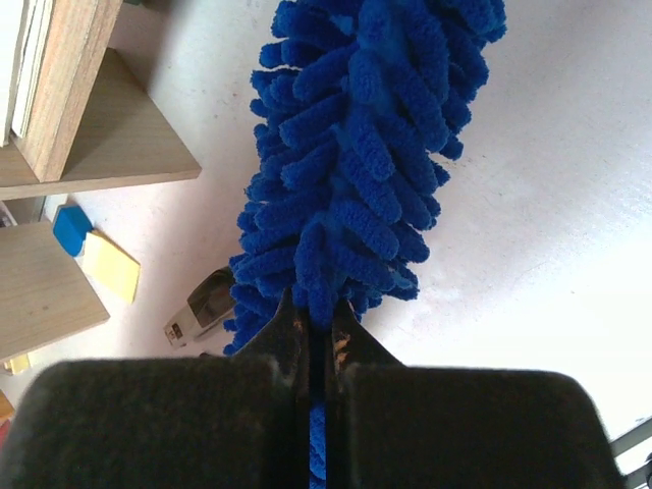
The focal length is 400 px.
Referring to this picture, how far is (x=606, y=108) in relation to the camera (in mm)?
186

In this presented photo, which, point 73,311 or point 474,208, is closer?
point 474,208

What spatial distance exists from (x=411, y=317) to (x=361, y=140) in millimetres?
177

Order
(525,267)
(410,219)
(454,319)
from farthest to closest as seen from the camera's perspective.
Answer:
(454,319) > (525,267) > (410,219)

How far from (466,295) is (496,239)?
0.127ft

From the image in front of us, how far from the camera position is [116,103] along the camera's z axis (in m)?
0.315

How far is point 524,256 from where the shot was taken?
219 mm

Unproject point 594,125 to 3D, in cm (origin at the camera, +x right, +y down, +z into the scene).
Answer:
(12.8, -5.8, 19.0)

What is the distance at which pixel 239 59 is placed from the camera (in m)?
0.289

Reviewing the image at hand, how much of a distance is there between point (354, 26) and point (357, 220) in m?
0.054

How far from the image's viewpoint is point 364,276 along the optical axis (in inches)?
4.90

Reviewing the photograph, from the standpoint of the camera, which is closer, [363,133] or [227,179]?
[363,133]

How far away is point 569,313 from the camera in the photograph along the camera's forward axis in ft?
0.702

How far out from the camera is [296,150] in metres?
0.123

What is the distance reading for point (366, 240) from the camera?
119 mm

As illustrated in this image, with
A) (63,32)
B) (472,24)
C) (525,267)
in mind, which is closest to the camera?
(472,24)

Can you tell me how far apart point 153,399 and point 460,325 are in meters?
0.238

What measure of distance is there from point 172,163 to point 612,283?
301 mm

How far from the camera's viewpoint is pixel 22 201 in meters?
0.502

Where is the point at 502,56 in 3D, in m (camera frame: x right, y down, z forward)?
(0.090, -0.097, 0.203)

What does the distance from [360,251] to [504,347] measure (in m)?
0.158

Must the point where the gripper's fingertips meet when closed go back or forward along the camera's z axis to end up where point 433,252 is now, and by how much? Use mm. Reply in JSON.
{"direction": "forward", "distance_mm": 96}

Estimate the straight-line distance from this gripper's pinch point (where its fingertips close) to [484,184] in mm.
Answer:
127

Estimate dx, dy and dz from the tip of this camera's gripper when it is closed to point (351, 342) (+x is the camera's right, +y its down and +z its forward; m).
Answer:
(0.008, 0.004, -0.058)

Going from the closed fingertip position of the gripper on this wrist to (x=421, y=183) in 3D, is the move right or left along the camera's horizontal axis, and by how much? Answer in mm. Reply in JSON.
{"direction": "right", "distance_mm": 29}

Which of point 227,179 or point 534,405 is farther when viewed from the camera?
point 227,179

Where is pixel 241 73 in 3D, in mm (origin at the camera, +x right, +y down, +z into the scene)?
(-60, -127, 291)
